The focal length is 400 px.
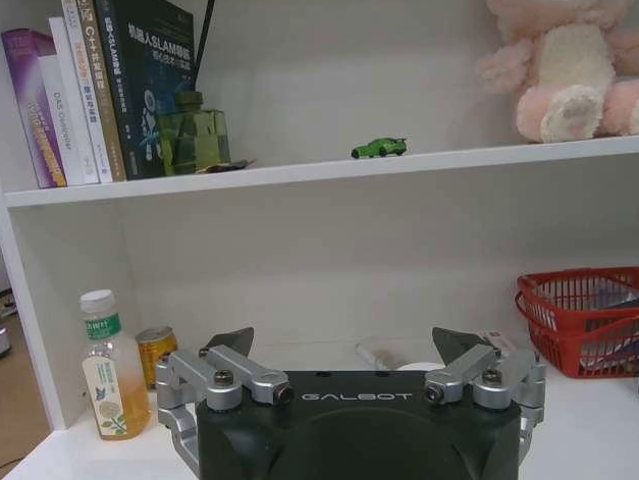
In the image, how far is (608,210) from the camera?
68.9 centimetres

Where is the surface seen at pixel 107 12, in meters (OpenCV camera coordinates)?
(-0.265, -0.285, 0.503)

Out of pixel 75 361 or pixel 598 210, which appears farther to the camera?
pixel 598 210

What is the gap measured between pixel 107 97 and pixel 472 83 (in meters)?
0.552

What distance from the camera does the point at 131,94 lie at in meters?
0.529

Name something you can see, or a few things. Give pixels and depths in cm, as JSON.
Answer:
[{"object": "drink bottle", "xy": [110, 366], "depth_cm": 52.6}, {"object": "green toy car", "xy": [378, 148], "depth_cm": 53.5}]

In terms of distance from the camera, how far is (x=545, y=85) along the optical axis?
52.2 cm

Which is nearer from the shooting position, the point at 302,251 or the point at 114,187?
the point at 114,187

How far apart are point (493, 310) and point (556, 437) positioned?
28.7cm

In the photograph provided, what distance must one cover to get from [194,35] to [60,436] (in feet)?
2.151

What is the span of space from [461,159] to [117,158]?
44.4 centimetres

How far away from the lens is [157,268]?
0.775 metres

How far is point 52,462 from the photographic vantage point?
0.520 metres

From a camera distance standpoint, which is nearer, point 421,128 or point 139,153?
point 139,153

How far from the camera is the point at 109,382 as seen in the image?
20.81 inches

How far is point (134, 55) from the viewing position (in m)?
0.536

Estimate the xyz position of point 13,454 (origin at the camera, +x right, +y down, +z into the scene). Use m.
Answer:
(-1.298, 0.910, 1.697)

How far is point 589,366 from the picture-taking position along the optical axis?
1.882 feet
